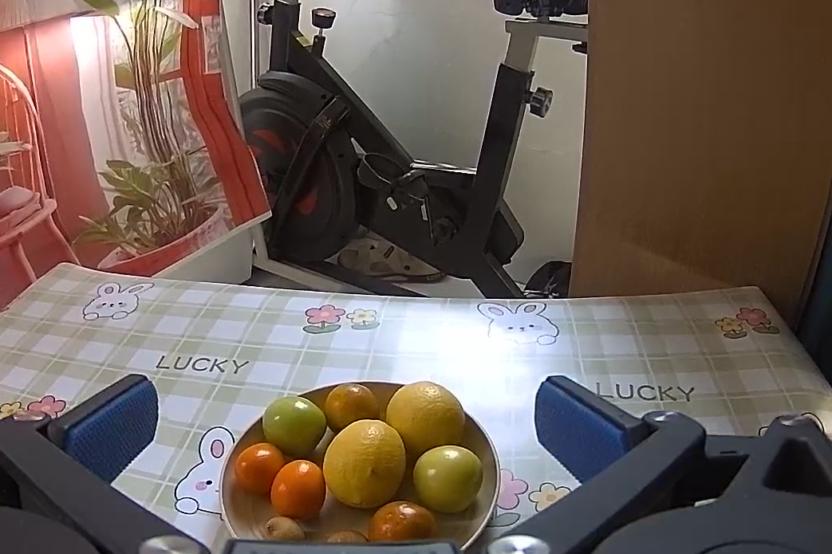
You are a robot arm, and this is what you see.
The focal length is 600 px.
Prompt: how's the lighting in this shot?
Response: it's fairly well lit, with a bright glare on the middle of the tablecloth.

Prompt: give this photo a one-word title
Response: fruit

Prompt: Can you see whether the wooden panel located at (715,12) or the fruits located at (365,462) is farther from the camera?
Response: wooden panel

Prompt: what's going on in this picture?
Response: a gripper with two blue-padded fingers is positioned over a plate of mixed fruit on a checked bunny-print tablecloth, with an exercise bike in the background.

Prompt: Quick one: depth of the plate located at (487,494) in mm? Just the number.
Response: 359

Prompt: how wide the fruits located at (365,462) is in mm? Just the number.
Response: 54

